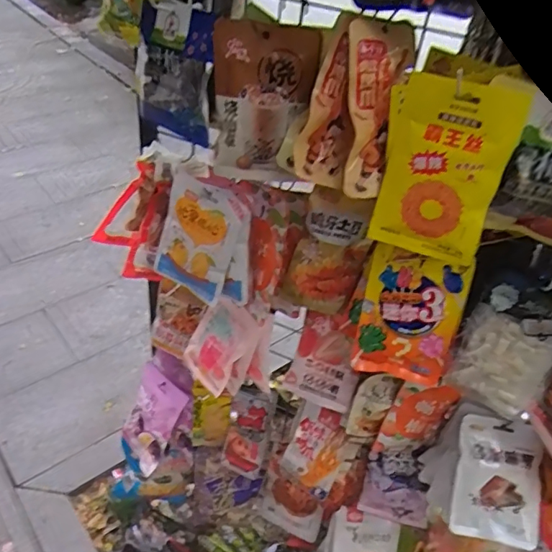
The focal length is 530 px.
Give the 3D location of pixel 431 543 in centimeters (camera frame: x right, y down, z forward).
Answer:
(26.4, 45.3, 90.2)

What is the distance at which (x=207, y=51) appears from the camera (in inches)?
22.70

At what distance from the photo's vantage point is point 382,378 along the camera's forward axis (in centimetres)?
73.7

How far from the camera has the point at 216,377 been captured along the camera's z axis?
2.758 feet

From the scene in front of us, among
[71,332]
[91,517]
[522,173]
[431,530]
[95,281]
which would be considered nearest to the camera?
[522,173]

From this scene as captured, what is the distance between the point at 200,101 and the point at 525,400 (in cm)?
51.1

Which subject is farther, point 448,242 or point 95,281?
point 95,281

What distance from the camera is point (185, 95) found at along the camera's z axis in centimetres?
61.3

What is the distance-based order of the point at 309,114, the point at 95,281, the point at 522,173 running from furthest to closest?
the point at 95,281, the point at 309,114, the point at 522,173

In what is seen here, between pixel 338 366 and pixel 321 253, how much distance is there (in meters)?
0.181

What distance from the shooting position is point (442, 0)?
471 millimetres

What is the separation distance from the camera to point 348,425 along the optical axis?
785 mm

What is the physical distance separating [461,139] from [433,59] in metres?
0.106

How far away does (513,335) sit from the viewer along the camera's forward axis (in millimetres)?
605

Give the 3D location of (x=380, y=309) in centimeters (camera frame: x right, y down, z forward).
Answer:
(12.9, 4.1, 65.7)

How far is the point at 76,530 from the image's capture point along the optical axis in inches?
53.67

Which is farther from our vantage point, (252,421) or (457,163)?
(252,421)

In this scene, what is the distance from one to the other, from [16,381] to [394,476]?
4.294 feet

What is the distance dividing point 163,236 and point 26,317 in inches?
56.28

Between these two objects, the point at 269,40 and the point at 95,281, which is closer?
the point at 269,40

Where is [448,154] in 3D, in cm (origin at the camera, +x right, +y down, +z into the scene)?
(16.6, -11.7, 51.2)

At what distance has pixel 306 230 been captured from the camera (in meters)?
0.688

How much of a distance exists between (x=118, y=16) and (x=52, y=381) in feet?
4.559
